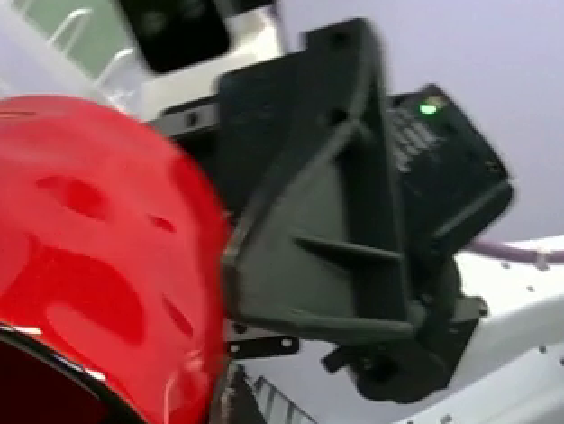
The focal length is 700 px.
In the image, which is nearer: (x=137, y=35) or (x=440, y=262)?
(x=137, y=35)

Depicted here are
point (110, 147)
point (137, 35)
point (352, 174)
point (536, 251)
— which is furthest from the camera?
point (536, 251)

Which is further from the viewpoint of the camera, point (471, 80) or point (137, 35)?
point (471, 80)

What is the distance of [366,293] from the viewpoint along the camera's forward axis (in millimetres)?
211

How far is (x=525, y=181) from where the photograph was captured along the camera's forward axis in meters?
0.746

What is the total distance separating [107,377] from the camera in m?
0.110

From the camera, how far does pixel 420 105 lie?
0.305 metres

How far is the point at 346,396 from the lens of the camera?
0.838m

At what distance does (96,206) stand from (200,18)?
0.157 metres

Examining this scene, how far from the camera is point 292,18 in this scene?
735 mm

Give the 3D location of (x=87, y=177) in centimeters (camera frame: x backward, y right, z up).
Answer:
(-14.1, -3.9, 0.7)

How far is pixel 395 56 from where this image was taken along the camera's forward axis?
73.1 centimetres

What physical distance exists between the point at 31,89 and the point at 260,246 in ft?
2.284

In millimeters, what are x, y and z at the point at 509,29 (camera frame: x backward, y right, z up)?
(-713, 215, 171)

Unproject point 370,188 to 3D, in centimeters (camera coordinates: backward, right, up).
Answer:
(-22.0, 2.7, 0.7)

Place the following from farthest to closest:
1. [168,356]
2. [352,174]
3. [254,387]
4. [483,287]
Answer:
[254,387]
[483,287]
[352,174]
[168,356]

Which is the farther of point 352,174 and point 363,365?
point 363,365

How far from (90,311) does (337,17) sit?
0.651 meters

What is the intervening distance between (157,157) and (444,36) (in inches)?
24.08

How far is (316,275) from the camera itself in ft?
0.626

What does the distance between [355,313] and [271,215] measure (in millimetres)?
53

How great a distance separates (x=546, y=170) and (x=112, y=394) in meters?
0.701

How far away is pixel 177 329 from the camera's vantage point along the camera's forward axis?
5.12 inches
